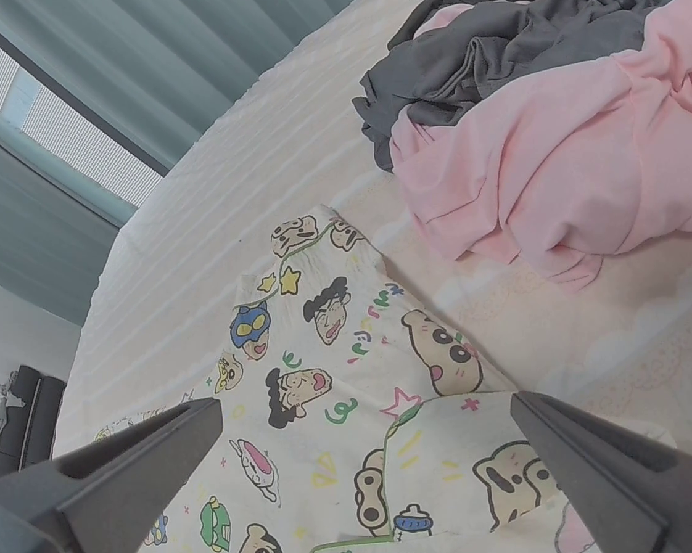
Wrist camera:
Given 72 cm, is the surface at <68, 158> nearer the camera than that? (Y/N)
N
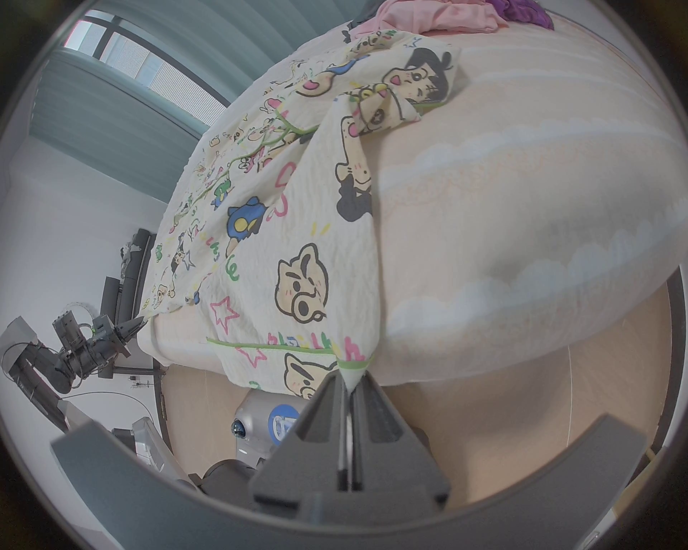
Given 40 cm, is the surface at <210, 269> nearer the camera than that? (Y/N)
Y
